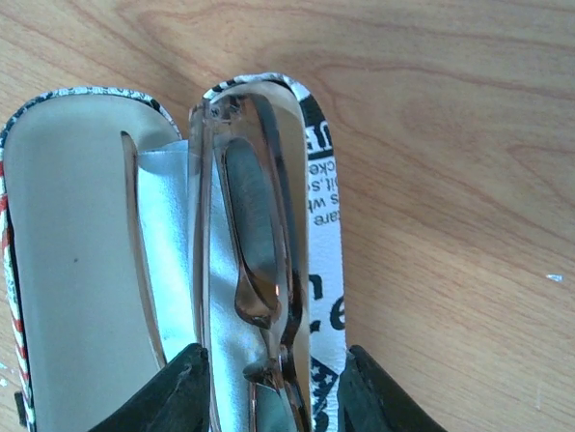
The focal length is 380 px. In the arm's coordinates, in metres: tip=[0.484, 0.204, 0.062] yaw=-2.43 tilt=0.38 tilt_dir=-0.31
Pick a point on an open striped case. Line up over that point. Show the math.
Open striped case: at (320, 243)
Spot straight below the gripper: (281, 345)
Error right in the picture ~ 0.011 m
Error up in the picture ~ 0.030 m
Picture right, in the arm's axes = (cos(yaw), sin(yaw)) = (cos(-2.43), sin(-2.43)) = (-0.757, -0.653)
Picture up, in the arm's axes = (-sin(yaw), cos(yaw)) = (0.653, -0.757)
Move = error right * picture right + error up * picture up = 0.011 * (-0.757, -0.653) + 0.030 * (0.653, -0.757) = (0.011, -0.030) m
Goal = tip + move = (0.484, 0.204) + (0.011, -0.030) = (0.495, 0.174) m
Distance to move = sqrt(0.011**2 + (-0.030)**2) = 0.032 m
Lined up before moving (within 0.02 m)? 0.032 >= 0.02, so no
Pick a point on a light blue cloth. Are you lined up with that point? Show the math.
Light blue cloth: at (169, 243)
Spot straight below the gripper: (281, 345)
Error right in the picture ~ -0.039 m
Error up in the picture ~ 0.025 m
Picture right, in the arm's axes = (cos(yaw), sin(yaw)) = (cos(-2.43), sin(-2.43)) = (-0.757, -0.653)
Picture up, in the arm's axes = (-sin(yaw), cos(yaw)) = (0.653, -0.757)
Move = error right * picture right + error up * picture up = -0.039 * (-0.757, -0.653) + 0.025 * (0.653, -0.757) = (0.046, 0.007) m
Goal = tip + move = (0.484, 0.204) + (0.046, 0.007) = (0.530, 0.211) m
Distance to move = sqrt(0.046**2 + 0.007**2) = 0.047 m
Lined up (within 0.02 m)? 0.047 >= 0.02, so no
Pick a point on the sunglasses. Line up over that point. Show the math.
Sunglasses: at (260, 261)
Spot straight below the gripper: (281, 345)
Error right in the picture ~ -0.008 m
Error up in the picture ~ 0.021 m
Picture right, in the arm's axes = (cos(yaw), sin(yaw)) = (cos(-2.43), sin(-2.43)) = (-0.757, -0.653)
Picture up, in the arm's axes = (-sin(yaw), cos(yaw)) = (0.653, -0.757)
Move = error right * picture right + error up * picture up = -0.008 * (-0.757, -0.653) + 0.021 * (0.653, -0.757) = (0.020, -0.011) m
Goal = tip + move = (0.484, 0.204) + (0.020, -0.011) = (0.504, 0.193) m
Distance to move = sqrt(0.020**2 + (-0.011)**2) = 0.023 m
Lined up before moving (within 0.02 m)? 0.023 >= 0.02, so no
